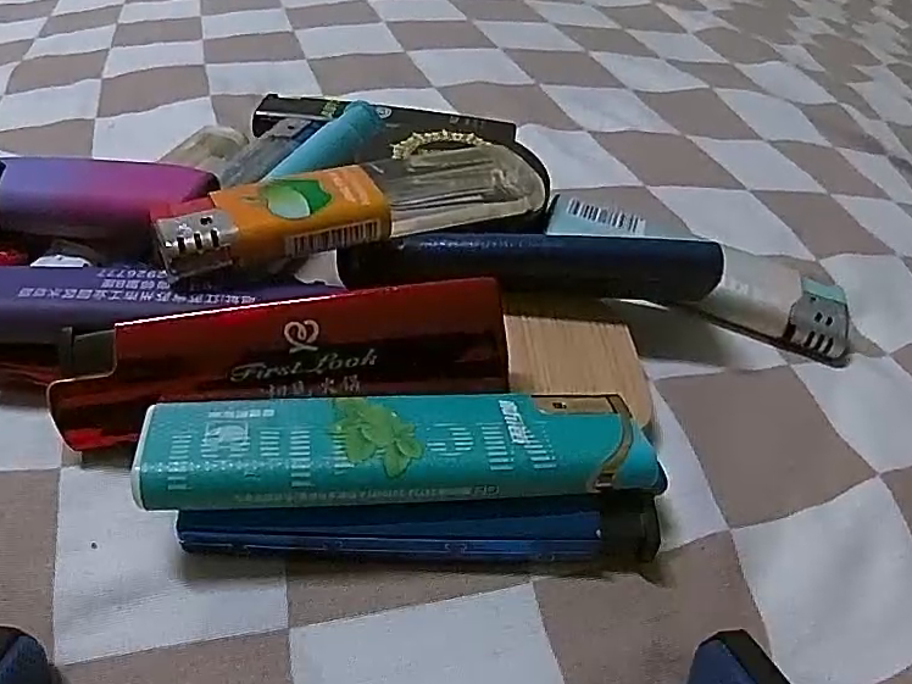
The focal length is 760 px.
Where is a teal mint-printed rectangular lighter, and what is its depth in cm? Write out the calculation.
Location: (472, 444)
Endpoints: (136, 457), (650, 443)
Apparent size = √((650 − 136)² + (457 − 443)²) = 514 px
True size ≈ 8.1 cm
Depth = focal length × true size ÷ apparent size = 760 × 8.1 ÷ 514 = 12.0 cm
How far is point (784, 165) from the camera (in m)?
0.228
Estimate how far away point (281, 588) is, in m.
0.113
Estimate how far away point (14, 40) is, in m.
0.289
